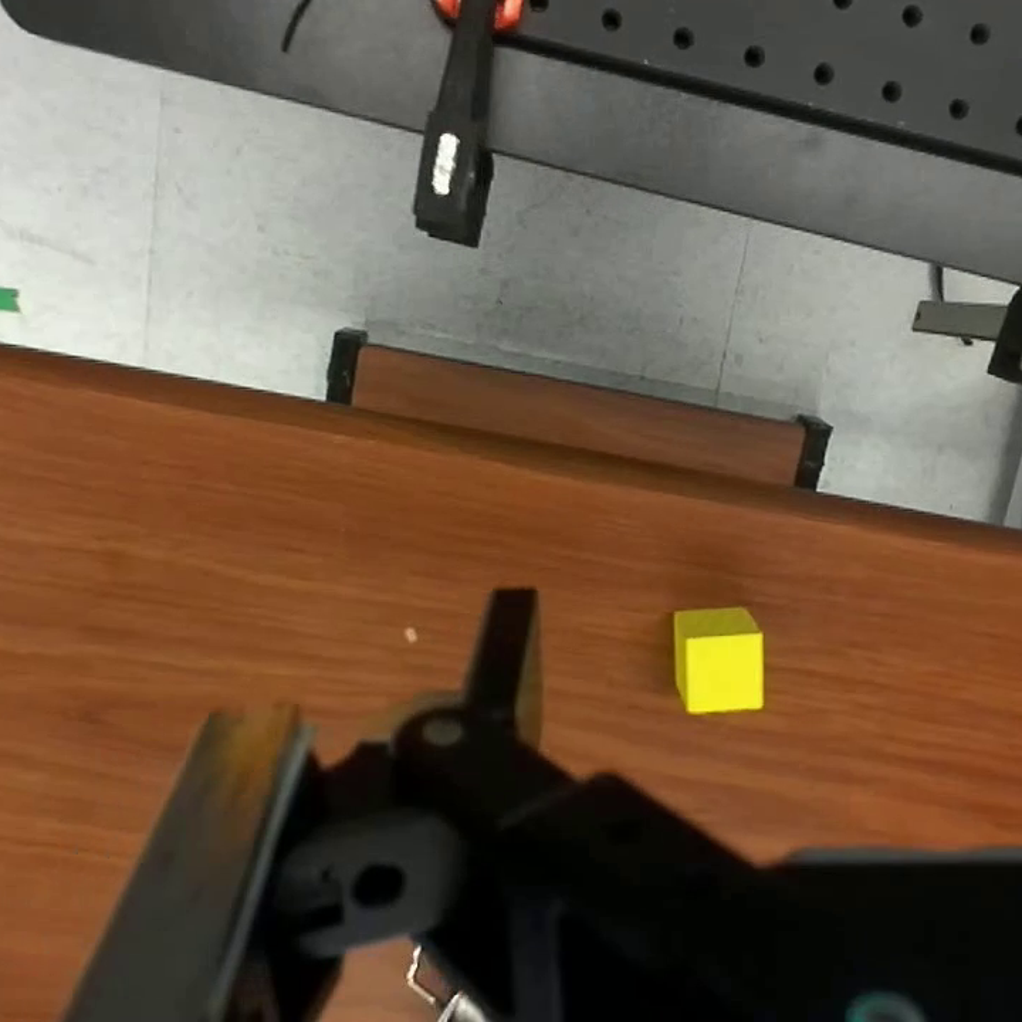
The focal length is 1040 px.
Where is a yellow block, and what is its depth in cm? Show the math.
Pixel: (718, 643)
Endpoints: (717, 609), (722, 712)
Size in the image = √((722 − 717)² + (712 − 609)²) = 103 px
True size ≈ 4.0 cm
Distance = focal length × true size ÷ size in the image = 1040 × 4.0 ÷ 103 = 40.4 cm
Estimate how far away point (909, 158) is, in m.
0.40
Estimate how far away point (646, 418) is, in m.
1.16
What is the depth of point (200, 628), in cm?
39.5
